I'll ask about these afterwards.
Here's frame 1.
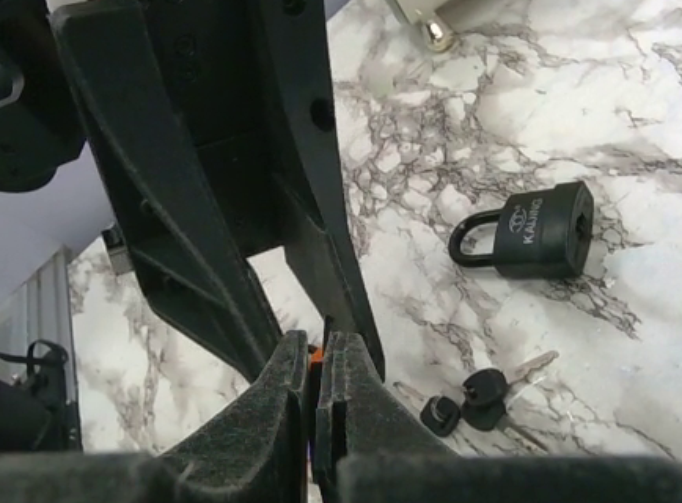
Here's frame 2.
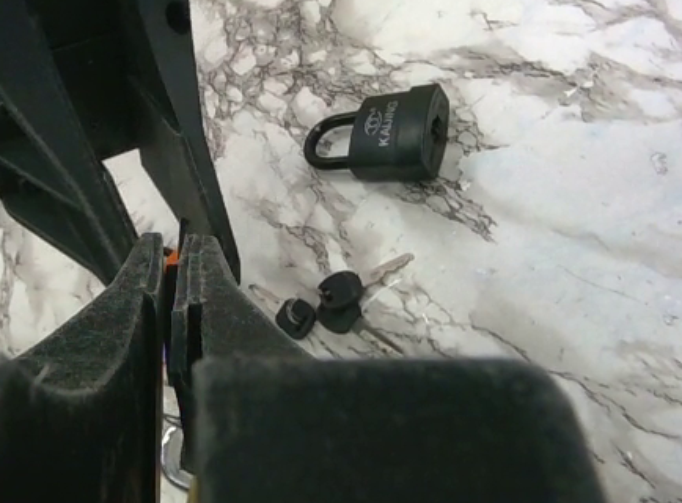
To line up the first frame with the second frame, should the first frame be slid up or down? Up
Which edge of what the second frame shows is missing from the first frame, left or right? Right
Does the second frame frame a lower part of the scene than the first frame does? Yes
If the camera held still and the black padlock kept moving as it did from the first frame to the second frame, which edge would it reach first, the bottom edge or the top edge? The top edge
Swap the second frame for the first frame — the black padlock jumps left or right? Right
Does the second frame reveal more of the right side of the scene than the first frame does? Yes
